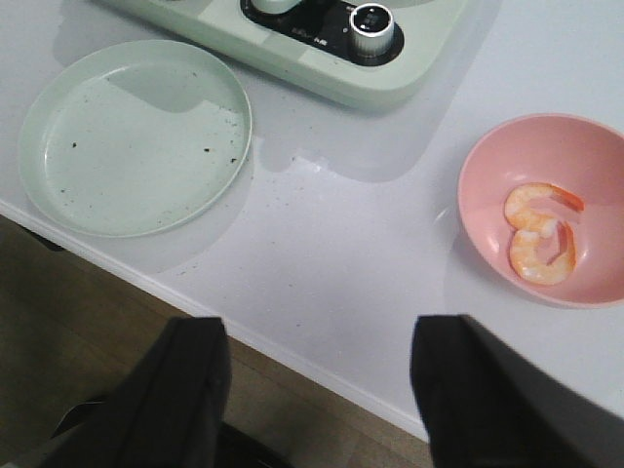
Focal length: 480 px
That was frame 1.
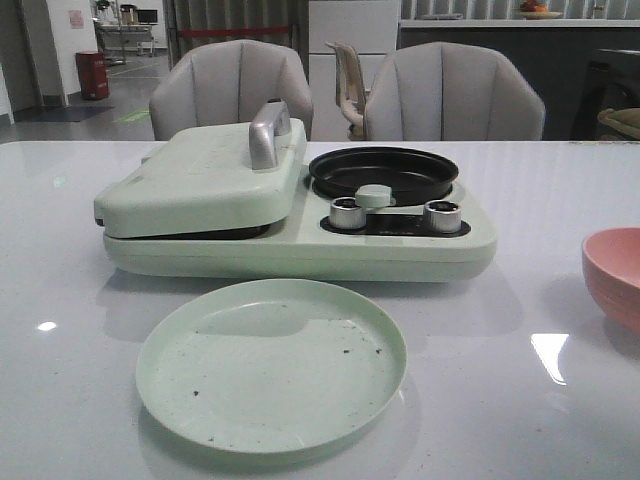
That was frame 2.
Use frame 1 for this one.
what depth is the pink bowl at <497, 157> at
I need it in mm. Roughly 343 millimeters.
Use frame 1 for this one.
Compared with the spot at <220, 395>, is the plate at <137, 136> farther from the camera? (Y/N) Y
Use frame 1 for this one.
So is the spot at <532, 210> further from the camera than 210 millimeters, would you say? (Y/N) Y
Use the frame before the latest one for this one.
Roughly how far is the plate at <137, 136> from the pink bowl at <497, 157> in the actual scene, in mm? Around 282 millimeters, point to point.
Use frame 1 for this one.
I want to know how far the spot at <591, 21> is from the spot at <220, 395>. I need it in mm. Roughly 489 millimeters.
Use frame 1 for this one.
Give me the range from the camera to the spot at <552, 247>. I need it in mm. Depth: 343 millimeters.
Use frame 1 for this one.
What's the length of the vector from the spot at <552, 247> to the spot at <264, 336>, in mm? approx 213 millimeters
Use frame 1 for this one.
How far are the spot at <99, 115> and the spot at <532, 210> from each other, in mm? Looks like 354 millimeters.
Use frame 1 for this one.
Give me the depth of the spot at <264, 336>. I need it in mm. The camera is 336 millimeters from the spot at <264, 336>.
